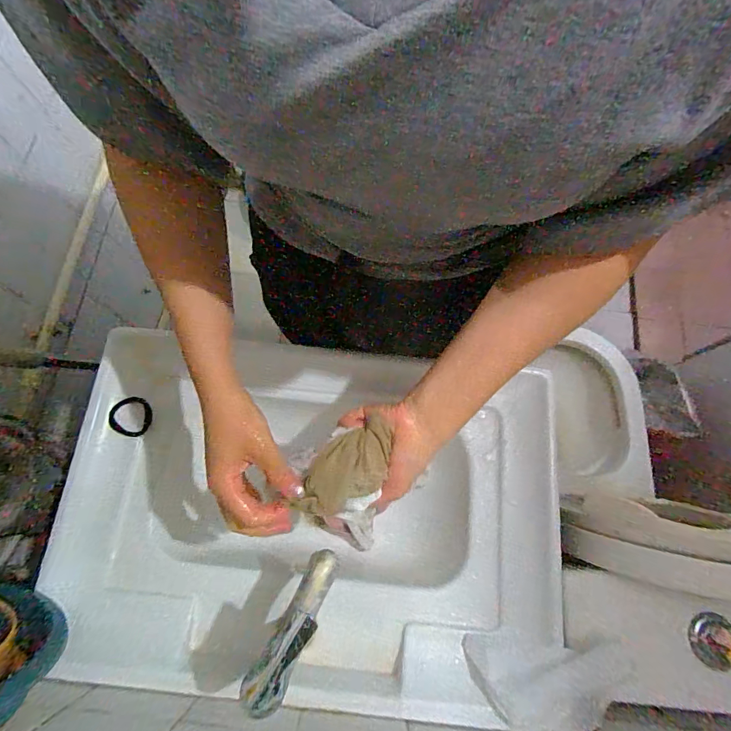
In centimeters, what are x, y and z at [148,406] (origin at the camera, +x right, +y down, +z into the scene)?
(-28.9, 5.6, 54.7)

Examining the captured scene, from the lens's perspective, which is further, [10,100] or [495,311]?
[10,100]

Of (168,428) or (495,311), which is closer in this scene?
(495,311)

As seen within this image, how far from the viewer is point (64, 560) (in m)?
0.47

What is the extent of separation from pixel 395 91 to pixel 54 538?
57.6 centimetres

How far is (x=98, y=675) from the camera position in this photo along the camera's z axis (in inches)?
16.84

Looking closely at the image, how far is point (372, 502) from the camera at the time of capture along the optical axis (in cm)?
35.6

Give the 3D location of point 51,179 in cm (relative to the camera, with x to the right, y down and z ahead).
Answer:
(-58.7, -34.6, 77.7)

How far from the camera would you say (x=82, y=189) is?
32.93 inches

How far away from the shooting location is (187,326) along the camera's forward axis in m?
0.34

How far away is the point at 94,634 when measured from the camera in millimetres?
446

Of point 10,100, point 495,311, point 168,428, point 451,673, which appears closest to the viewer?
point 495,311

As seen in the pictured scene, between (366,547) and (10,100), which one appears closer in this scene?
(366,547)

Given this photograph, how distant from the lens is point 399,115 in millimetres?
180

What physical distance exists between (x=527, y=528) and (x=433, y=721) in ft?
0.74

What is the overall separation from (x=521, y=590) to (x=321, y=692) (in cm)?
25.8

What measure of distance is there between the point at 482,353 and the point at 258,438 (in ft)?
0.66

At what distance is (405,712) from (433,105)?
54.2cm

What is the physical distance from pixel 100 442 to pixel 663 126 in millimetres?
603

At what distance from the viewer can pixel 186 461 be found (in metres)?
0.56

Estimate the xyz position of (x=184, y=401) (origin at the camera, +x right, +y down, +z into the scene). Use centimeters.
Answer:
(-24.7, 5.1, 56.2)

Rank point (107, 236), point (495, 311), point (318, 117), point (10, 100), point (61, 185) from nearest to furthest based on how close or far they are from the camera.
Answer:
point (318, 117) < point (495, 311) < point (10, 100) < point (61, 185) < point (107, 236)

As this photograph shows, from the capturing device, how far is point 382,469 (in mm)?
347
